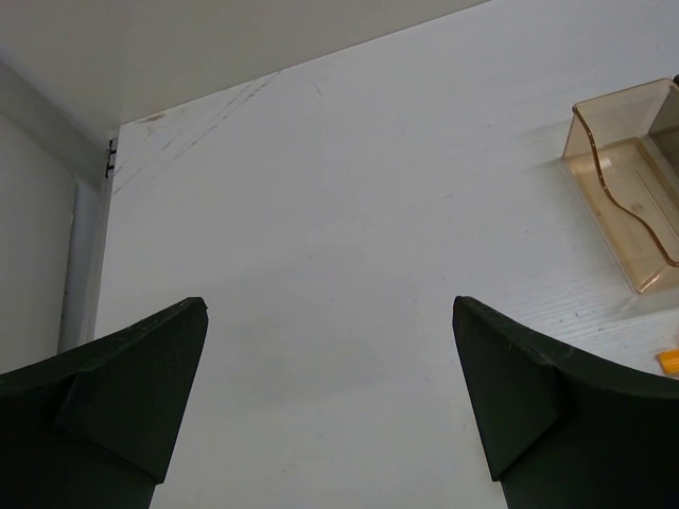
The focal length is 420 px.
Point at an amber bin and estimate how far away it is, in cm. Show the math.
Pixel: (621, 154)
Edges: (621, 91), (621, 266)
Apparent size = 266 - 91 = 175 px
Real size ≈ 14.7 cm
Depth = focal length · real size / apparent size = 420 · 14.7 / 175 = 35.3 cm
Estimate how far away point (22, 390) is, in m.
0.070
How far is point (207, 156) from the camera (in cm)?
52.2
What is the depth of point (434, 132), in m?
0.453
